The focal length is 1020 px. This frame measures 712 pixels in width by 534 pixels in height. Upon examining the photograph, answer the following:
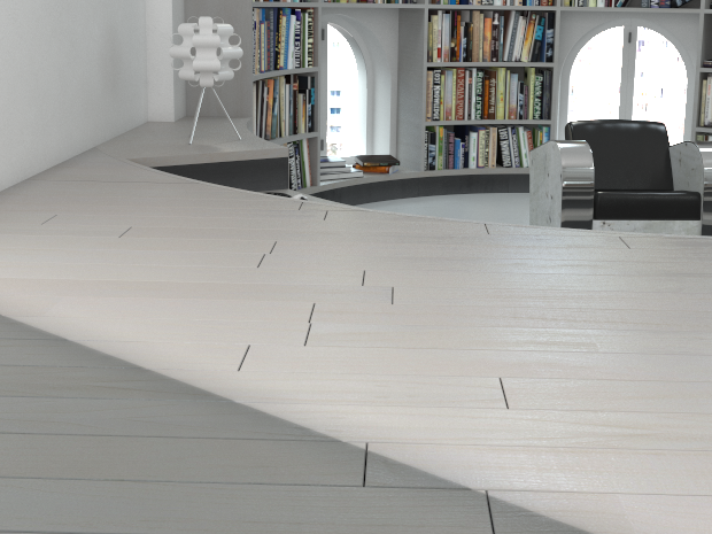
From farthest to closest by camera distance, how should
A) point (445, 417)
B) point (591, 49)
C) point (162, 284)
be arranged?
1. point (591, 49)
2. point (162, 284)
3. point (445, 417)

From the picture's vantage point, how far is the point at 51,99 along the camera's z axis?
360 centimetres

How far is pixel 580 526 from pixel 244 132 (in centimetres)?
362

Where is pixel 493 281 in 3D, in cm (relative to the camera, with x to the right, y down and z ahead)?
(30, 3, 224)

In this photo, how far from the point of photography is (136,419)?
4.93 ft

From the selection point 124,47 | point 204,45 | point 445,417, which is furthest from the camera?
point 124,47

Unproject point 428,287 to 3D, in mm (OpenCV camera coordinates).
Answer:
(156, 43, 2185)

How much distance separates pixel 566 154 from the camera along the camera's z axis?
4.66m

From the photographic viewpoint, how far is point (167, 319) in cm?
195

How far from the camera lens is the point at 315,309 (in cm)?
203

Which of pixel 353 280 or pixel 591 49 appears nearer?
pixel 353 280

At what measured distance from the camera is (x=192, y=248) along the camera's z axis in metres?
2.49

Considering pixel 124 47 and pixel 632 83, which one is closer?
pixel 124 47

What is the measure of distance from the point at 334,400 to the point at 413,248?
0.99m

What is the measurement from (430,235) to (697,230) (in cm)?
249

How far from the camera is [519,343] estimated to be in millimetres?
1838

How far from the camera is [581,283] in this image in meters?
2.23

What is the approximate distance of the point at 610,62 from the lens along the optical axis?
30.7 meters

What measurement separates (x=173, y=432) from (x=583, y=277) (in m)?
1.14

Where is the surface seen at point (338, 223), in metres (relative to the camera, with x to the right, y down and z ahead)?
(-0.05, -0.12, 2.79)

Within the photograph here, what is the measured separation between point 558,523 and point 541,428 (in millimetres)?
270

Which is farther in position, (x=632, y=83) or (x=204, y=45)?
(x=632, y=83)

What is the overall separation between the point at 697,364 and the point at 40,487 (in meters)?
1.08
